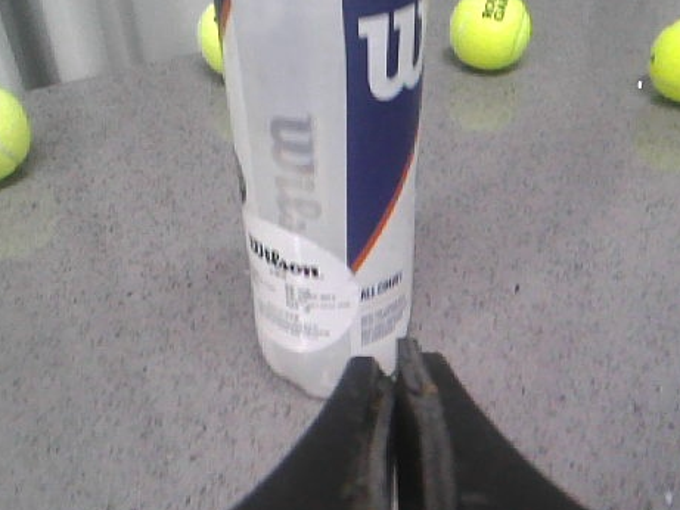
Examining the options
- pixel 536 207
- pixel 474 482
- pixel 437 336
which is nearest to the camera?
pixel 474 482

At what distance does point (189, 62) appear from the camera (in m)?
0.623

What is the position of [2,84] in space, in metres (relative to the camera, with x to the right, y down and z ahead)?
(-0.262, -0.133, 0.586)

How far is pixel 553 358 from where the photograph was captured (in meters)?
0.356

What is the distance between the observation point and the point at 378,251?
283mm

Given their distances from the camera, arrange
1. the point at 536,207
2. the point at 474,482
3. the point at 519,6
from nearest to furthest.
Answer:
the point at 474,482, the point at 536,207, the point at 519,6

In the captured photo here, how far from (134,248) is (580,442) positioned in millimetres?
270

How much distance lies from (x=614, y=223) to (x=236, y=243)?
9.10 inches

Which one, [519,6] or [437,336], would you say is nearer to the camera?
[437,336]

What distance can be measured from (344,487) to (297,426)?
25.9 cm

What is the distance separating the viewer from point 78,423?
34.0 centimetres

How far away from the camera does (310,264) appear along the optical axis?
28.2 centimetres

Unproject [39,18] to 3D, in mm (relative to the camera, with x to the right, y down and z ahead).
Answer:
(-235, -186, 586)

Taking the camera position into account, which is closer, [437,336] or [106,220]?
[437,336]

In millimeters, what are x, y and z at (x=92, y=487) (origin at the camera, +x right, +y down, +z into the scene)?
(-103, 97, 314)

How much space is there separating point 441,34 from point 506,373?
406mm

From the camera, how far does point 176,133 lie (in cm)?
53.5

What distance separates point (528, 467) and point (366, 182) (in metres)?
0.184

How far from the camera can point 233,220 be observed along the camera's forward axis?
1.484 ft

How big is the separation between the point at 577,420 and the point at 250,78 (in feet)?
0.695

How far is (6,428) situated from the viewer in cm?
33.9

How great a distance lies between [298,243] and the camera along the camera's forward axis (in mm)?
277

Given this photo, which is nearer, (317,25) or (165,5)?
(317,25)
